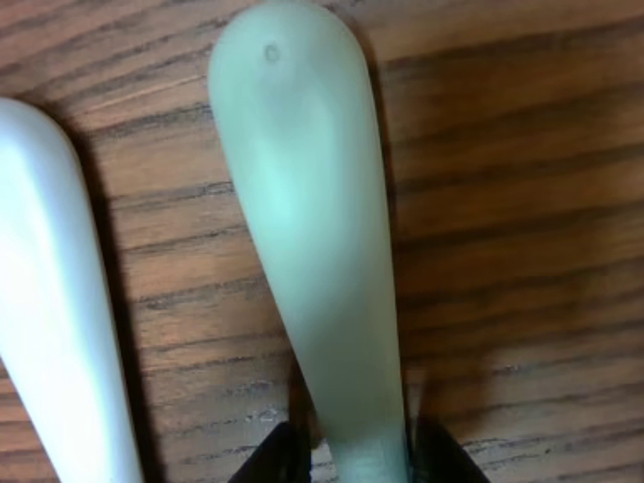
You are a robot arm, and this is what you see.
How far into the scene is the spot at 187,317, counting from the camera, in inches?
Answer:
3.7
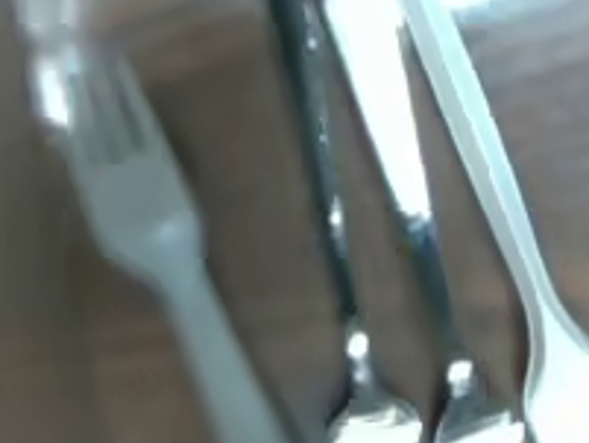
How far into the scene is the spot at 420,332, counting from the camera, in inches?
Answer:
9.7
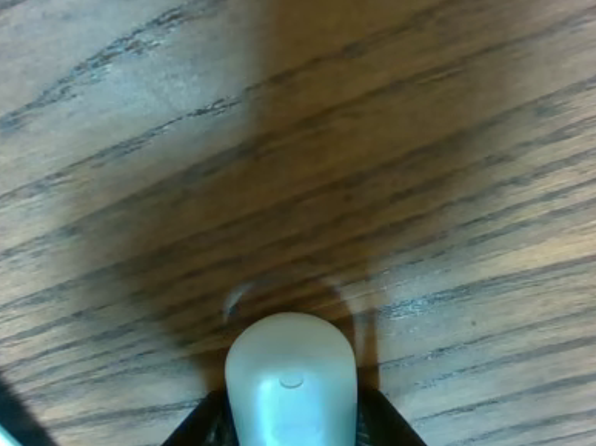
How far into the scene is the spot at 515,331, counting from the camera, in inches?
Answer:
3.4
